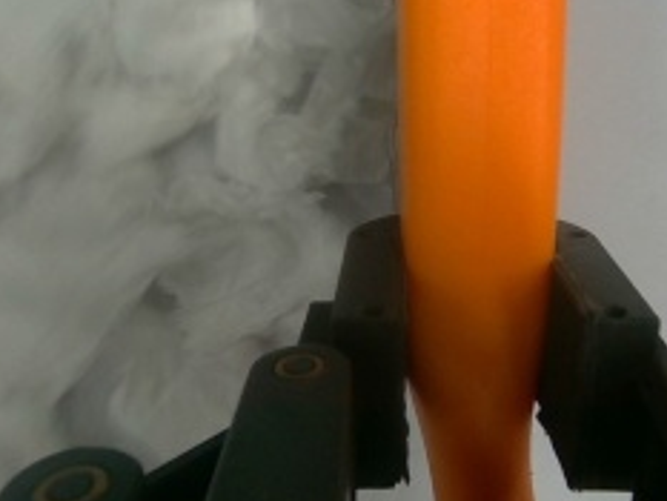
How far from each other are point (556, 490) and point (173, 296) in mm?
117

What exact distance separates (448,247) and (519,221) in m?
0.011

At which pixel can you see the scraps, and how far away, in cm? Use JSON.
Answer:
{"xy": [64, 178], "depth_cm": 15.3}

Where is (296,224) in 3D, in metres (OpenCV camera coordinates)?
(-0.009, -0.006, 0.155)

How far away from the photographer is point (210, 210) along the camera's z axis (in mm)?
154

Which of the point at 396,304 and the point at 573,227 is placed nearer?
the point at 396,304

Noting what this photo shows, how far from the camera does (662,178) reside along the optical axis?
15.7 cm

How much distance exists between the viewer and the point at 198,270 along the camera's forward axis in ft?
0.514

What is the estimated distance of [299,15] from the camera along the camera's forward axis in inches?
5.81

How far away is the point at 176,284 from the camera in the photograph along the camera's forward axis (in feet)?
0.515

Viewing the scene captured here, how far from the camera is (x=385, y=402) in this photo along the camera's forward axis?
0.258ft

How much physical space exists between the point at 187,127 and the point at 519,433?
10.2cm

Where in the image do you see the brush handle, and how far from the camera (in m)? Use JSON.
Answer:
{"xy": [479, 178], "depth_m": 0.082}

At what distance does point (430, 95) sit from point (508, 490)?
6.1 cm

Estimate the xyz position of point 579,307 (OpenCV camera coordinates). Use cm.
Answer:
(3.1, 0.7, 7.6)

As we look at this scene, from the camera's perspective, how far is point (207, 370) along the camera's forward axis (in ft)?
0.524

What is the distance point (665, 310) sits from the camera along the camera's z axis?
161mm

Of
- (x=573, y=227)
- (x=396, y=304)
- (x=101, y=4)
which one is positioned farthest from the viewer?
(x=101, y=4)
